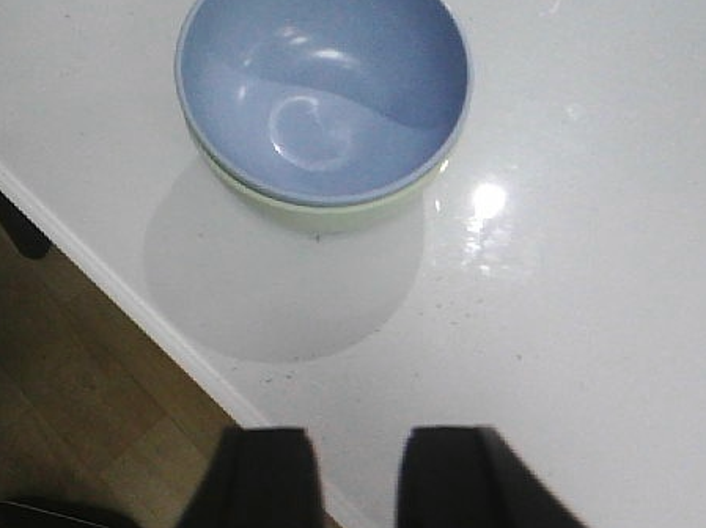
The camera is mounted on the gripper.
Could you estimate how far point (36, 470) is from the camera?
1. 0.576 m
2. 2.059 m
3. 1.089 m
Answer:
3. 1.089 m
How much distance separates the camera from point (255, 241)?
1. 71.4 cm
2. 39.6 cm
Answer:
2. 39.6 cm
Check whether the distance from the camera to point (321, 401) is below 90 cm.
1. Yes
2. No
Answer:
1. Yes
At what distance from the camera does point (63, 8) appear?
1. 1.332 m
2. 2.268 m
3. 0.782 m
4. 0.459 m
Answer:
4. 0.459 m
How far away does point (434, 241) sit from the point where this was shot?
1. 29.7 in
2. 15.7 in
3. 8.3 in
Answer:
2. 15.7 in
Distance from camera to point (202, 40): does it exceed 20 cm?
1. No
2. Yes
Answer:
2. Yes
